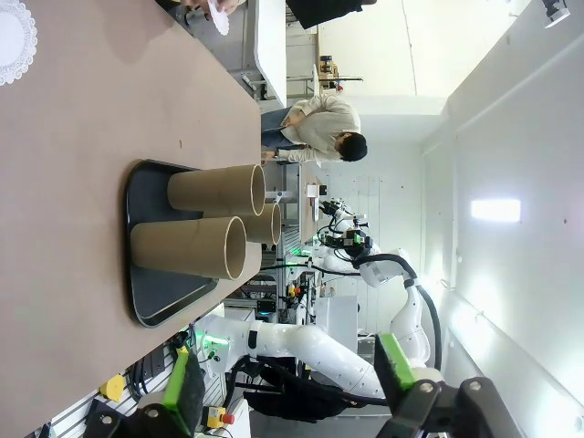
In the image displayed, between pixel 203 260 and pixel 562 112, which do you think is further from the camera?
pixel 562 112

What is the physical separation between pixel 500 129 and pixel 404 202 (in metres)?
2.559

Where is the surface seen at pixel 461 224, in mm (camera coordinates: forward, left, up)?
(3669, -2062, -19)

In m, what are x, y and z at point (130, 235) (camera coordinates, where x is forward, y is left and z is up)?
(0.436, 0.229, -0.018)

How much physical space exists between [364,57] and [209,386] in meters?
4.587

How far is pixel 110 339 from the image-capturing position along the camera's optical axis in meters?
0.390

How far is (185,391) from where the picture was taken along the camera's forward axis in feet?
0.331

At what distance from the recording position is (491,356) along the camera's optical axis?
104.04 inches

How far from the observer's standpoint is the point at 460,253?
12.075 ft

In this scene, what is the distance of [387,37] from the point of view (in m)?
4.185

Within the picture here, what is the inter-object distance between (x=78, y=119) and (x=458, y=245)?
416.4cm

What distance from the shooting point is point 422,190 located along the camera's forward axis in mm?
5125

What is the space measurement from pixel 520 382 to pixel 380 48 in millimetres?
4464

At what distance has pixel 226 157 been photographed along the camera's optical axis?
2.706 feet

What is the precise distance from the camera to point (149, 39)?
451 millimetres

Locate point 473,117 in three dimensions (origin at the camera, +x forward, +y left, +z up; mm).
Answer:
(3278, -2086, 1218)

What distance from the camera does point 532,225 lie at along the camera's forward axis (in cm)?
220.5

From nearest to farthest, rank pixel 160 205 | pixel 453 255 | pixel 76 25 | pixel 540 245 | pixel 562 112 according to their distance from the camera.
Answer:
pixel 76 25 < pixel 160 205 < pixel 562 112 < pixel 540 245 < pixel 453 255

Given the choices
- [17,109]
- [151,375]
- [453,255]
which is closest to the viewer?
[17,109]

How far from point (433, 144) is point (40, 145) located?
16.899 ft

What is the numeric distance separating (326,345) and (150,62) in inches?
32.63

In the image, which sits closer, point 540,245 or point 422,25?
point 540,245

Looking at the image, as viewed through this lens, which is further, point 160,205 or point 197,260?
point 160,205
